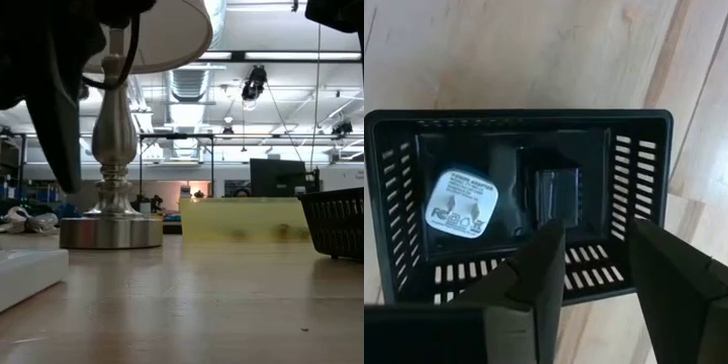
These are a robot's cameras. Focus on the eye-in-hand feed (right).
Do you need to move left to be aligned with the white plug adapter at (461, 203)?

yes

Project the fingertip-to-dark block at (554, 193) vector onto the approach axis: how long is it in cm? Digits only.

10.1

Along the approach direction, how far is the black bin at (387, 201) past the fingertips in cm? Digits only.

5.2

